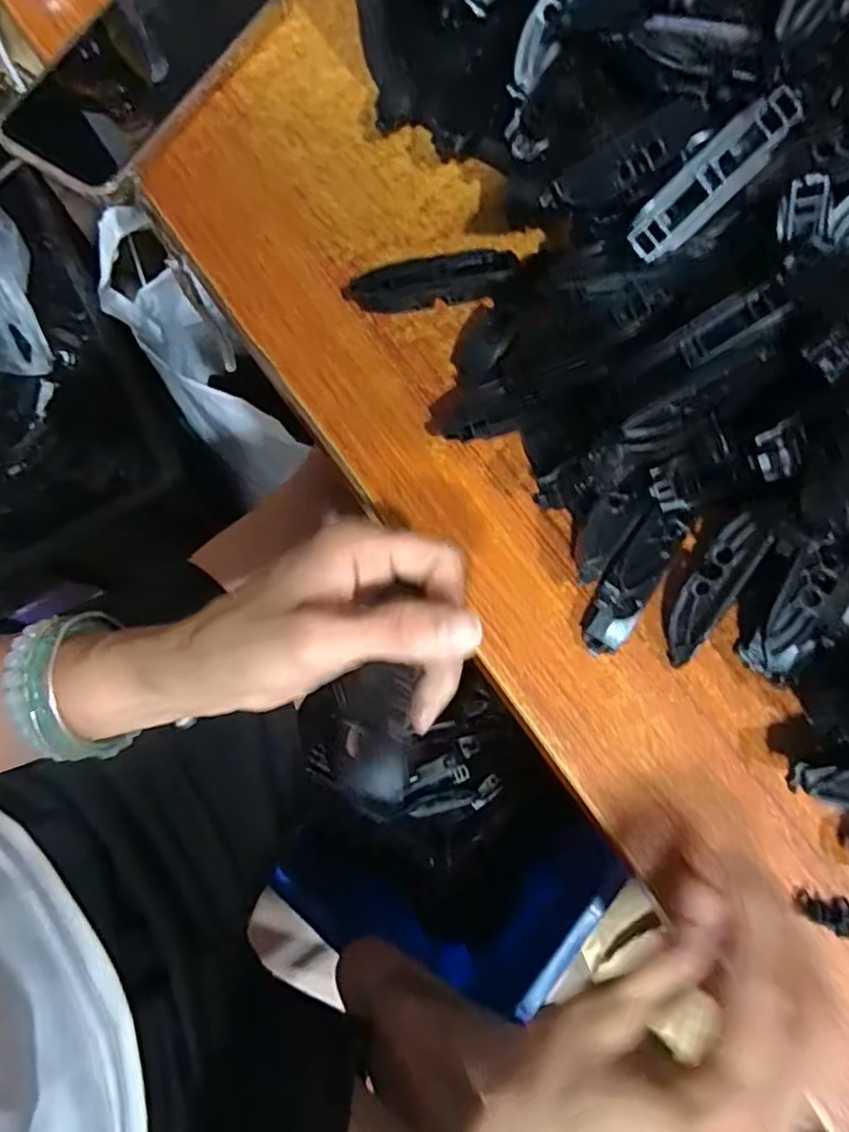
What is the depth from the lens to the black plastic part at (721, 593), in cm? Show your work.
Edges: (763, 513), (667, 656)
Actual size parallel to the image plane: about 7.1 cm
Apparent size = sqrt((763 - 667)^2 + (656 - 513)^2) = 172 px
Focal length: about 660 px
Distance from the camera = focal length * actual size / apparent size = 660 * 7.1 / 172 = 27.2 cm
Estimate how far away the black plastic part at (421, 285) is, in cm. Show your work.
Edges: (342, 294), (521, 267)
Actual size parallel to the image plane: about 8.9 cm
Apparent size = sqrt((521 - 342)^2 + (294 - 267)^2) = 181 px
Distance from the camera = focal length * actual size / apparent size = 660 * 8.9 / 181 = 32.5 cm
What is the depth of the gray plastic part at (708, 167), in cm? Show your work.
Edges: (798, 93), (636, 256)
Actual size parallel to the image plane: about 9.0 cm
Apparent size = sqrt((798 - 636)^2 + (256 - 93)^2) = 230 px
Distance from the camera = focal length * actual size / apparent size = 660 * 9.0 / 230 = 25.8 cm
